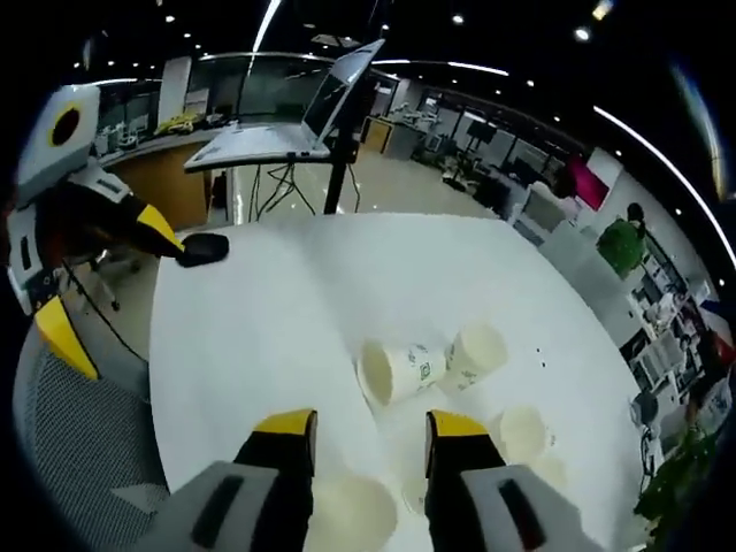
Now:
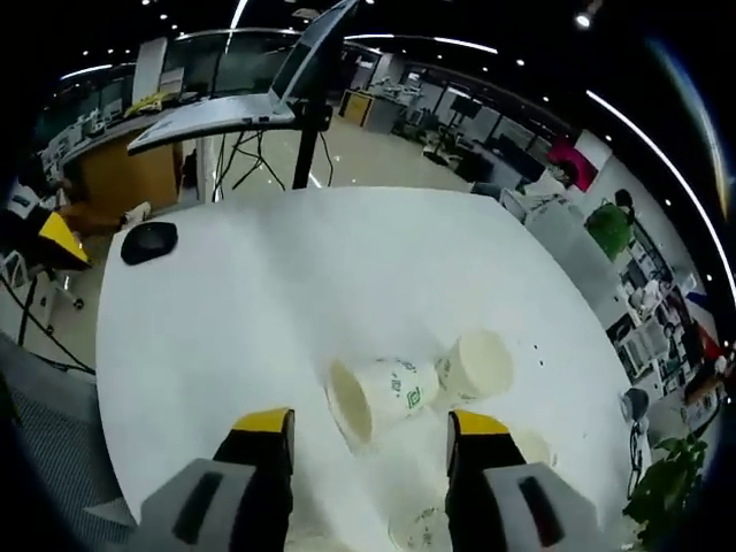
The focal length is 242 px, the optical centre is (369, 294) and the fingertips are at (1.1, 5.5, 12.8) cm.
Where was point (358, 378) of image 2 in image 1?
[384, 347]
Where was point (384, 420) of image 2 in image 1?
[401, 386]
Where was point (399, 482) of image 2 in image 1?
[411, 445]
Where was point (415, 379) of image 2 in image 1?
[426, 357]
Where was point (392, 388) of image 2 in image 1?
[409, 359]
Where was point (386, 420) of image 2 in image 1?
[403, 386]
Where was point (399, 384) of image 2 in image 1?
[414, 358]
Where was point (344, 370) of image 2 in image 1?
[372, 346]
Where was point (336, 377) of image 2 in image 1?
[366, 352]
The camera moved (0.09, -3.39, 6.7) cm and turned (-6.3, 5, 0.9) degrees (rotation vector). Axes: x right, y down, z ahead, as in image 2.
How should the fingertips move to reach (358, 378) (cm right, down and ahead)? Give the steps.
In image 1: (384, 347)
Lens distortion: small
Without the rotation = (384, 347) rotated by (6.3, -5, -0.9) degrees = (363, 320)
Disparity in y = 320 - 378 = -58 px
Pixels from centre = 320 - 294 = 26 px
Depth = (focal length * move down - pixels from centre * move ahead) / disparity = (242 * (-3.39) - 26 * 6.7) / (-58) = (-820.38 - 174.2) / (-58) = -994.58 / (-58) = 17.1 cm
Right of the camera ~ -0.8 cm
Down from the camera ~ 6.2 cm
From the fingertips = (right, down, depth) - fingertips = (-0.8, 6.2, 17.1) - (1.1, 5.5, 12.8) = (-1.9, 0.7, 4.3) cm
Between the fingers? no
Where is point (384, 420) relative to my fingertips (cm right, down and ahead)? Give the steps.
In image 1: (401, 386)
Lens distortion: too large to triangulate
Estimated depth ~ 16.2 cm
Right of the camera ~ 1.1 cm
Down from the camera ~ 9.3 cm
From the fingertips = (right, down, depth) - fingertips = (1.1, 9.3, 16.2) - (1.1, 5.5, 12.8) = (0.0, 3.8, 3.4) cm
Between the fingers? no
